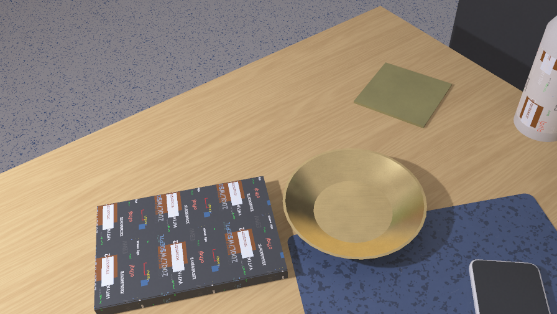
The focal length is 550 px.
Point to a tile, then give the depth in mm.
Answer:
(403, 95), 769 mm

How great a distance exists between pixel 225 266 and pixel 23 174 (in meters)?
0.312

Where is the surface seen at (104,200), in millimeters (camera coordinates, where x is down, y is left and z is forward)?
(53, 211, 660)

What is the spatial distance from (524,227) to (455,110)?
0.663ft

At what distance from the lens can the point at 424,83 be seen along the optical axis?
784mm

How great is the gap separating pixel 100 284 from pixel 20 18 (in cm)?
222.7

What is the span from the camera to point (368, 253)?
1.859ft

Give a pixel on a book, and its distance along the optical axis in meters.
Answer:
[185,245], 0.590 meters

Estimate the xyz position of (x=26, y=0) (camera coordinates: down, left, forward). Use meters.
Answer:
(-0.726, 1.170, 2.534)

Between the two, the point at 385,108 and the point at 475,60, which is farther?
the point at 475,60

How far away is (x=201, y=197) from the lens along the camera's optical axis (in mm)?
637

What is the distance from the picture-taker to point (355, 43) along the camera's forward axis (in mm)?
866

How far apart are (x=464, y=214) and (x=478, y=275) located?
0.284ft

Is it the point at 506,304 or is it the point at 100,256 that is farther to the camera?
the point at 100,256

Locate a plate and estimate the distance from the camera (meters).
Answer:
(354, 204), 0.634 meters

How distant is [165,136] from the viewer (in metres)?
0.735

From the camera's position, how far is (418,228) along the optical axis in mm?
581

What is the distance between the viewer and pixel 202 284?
0.556 metres

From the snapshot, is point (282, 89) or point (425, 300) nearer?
point (425, 300)

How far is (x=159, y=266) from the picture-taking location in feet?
1.882
